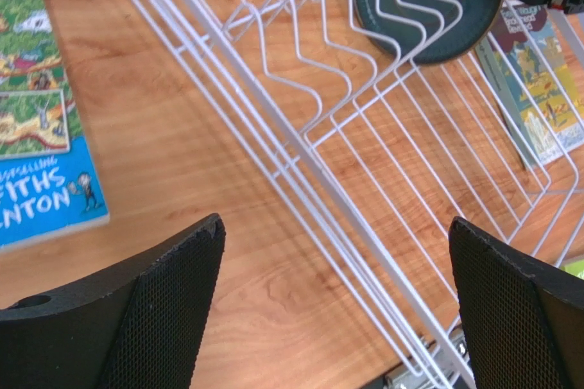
Q: Quick one, camera's view: which side of the blue book at (10, 184) is closer to the gripper, left or right?
A: Right
Q: Swiping the blue book at (10, 184) away from the gripper: right or left, from the camera's view?
A: Left
